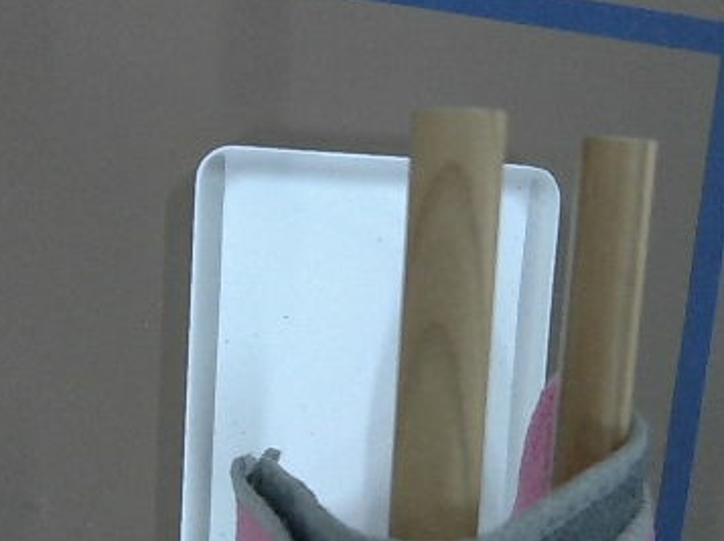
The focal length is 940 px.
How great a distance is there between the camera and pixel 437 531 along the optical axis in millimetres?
145

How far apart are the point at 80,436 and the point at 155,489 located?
0.086 ft

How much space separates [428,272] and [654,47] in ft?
0.598

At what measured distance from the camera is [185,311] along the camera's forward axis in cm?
26.9

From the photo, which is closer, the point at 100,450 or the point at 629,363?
the point at 629,363

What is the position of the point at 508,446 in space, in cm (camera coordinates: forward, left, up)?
(29.1, -4.5, -5.5)

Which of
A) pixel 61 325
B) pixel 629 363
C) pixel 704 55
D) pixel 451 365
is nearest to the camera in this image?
pixel 451 365

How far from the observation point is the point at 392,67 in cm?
27.5

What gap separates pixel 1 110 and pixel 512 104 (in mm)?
145

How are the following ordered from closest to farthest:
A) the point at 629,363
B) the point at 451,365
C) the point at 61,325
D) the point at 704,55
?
the point at 451,365 < the point at 629,363 < the point at 61,325 < the point at 704,55

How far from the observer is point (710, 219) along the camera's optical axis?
11.74 inches

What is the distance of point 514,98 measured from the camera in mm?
283

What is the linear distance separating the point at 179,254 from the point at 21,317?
4.7cm

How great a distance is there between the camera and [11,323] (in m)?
0.261

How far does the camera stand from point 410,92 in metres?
0.277

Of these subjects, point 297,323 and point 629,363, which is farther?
point 297,323

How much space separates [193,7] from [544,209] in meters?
0.117

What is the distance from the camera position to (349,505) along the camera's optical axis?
282 millimetres

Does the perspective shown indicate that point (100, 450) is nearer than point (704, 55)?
Yes

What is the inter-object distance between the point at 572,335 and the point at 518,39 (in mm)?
127

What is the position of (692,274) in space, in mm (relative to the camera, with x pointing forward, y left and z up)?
(298, -104, -1)

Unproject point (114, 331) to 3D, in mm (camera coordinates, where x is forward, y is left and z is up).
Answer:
(266, 70, -17)

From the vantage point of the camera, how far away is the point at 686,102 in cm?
29.3
